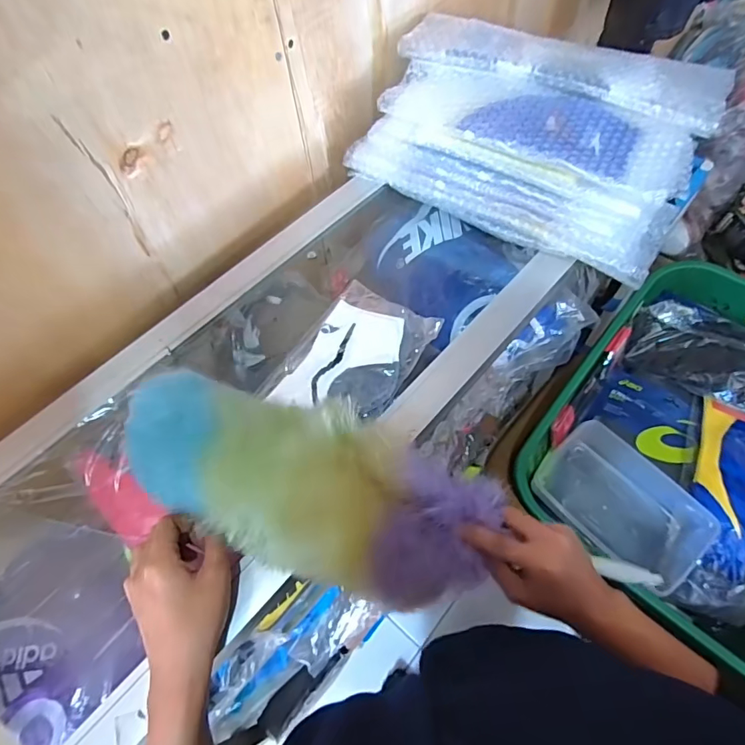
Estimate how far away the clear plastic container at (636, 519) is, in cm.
69.4
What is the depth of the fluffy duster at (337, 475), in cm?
36.8
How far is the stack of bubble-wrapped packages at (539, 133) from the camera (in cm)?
55.3
